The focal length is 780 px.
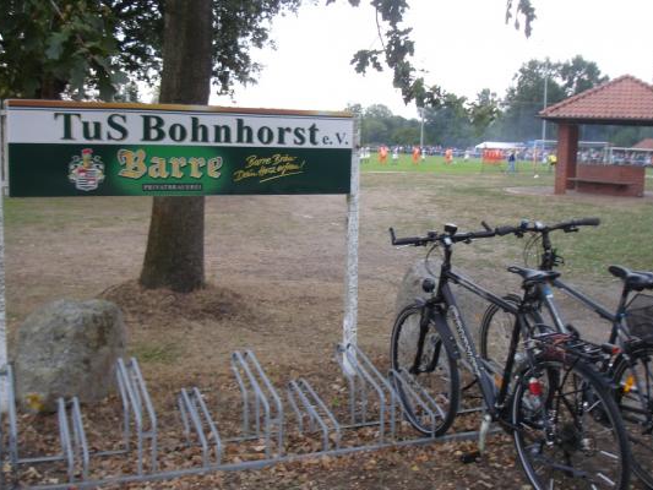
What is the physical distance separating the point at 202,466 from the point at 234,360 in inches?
53.3

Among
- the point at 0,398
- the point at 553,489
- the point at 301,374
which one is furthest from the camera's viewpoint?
the point at 301,374

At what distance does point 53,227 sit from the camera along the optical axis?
14722mm

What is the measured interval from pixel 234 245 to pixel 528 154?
209 ft

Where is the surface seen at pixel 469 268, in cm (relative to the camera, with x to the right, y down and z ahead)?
(197, 33, 1082)

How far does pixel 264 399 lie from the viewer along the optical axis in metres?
4.15

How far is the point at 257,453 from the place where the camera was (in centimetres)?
415

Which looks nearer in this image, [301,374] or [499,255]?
[301,374]

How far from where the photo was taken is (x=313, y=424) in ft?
14.5

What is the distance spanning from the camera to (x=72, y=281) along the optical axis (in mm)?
9147

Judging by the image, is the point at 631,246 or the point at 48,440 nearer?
the point at 48,440

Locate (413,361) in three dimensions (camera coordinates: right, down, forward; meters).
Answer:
(0.54, 0.73, 4.90)

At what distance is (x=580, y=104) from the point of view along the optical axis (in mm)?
24901

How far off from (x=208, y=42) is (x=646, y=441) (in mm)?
4836

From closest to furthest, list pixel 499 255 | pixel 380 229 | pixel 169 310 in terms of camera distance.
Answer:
pixel 169 310
pixel 499 255
pixel 380 229

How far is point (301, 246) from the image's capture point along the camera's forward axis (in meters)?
12.7

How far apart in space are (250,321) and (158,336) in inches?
36.9

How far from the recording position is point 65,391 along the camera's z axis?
4.54 m

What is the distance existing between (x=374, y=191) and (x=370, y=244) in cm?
1273

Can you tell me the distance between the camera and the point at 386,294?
28.9 feet

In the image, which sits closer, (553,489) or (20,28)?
(553,489)

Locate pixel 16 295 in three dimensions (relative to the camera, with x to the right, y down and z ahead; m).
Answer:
(-3.25, 0.53, 8.16)

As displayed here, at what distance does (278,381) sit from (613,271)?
2357mm
